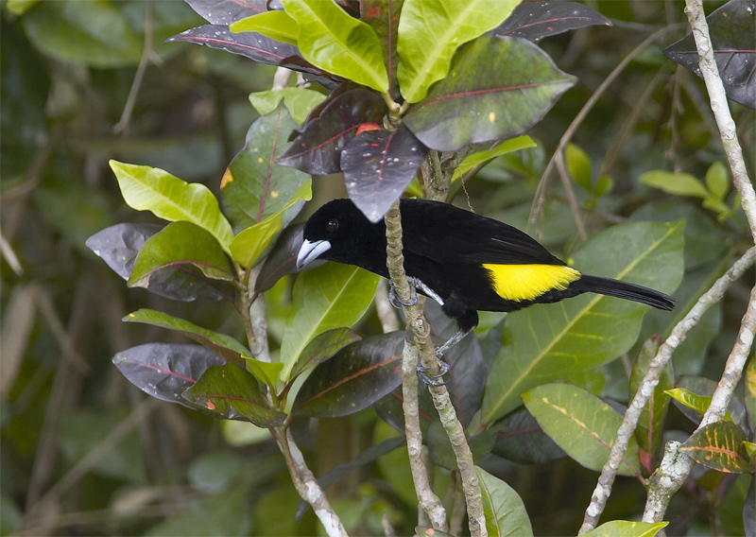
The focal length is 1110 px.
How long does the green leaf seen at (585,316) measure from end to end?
approximately 13.4 centimeters
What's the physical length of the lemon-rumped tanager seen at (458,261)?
approximately 19.0 centimeters
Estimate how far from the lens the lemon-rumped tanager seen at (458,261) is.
approximately 56.6 centimeters
